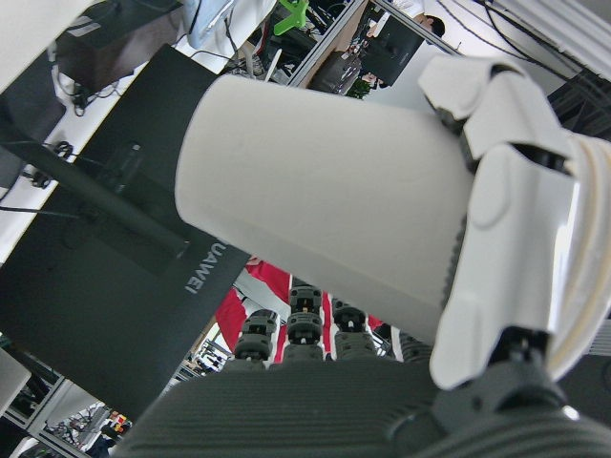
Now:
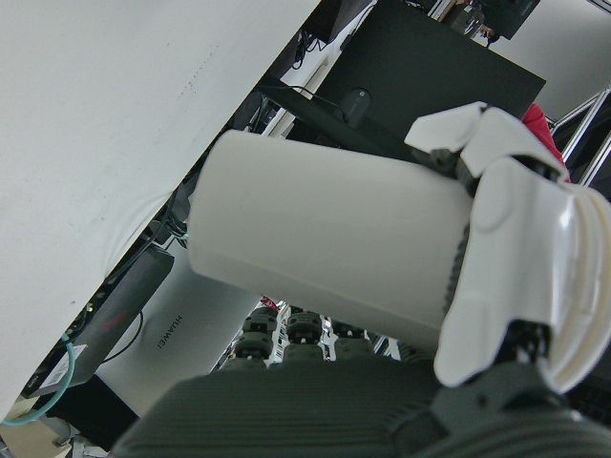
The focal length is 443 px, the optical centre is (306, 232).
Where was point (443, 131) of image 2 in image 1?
moved
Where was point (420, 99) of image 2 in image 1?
hidden
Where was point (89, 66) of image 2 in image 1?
out of view
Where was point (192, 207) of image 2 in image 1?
moved
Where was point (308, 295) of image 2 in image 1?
moved
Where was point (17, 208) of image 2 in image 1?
out of view
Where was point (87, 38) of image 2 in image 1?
out of view
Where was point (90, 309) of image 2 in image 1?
out of view
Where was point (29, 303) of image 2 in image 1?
out of view
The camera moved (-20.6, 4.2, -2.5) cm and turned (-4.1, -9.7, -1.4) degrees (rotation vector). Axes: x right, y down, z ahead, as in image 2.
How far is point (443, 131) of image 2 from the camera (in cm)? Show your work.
Match in image 1: it moved, so can't triangulate
Depth by eye ≈ 10.8 cm
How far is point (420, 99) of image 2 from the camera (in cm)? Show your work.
Match in image 1: hidden, so can't triangulate
Depth by eye ≈ 72.5 cm
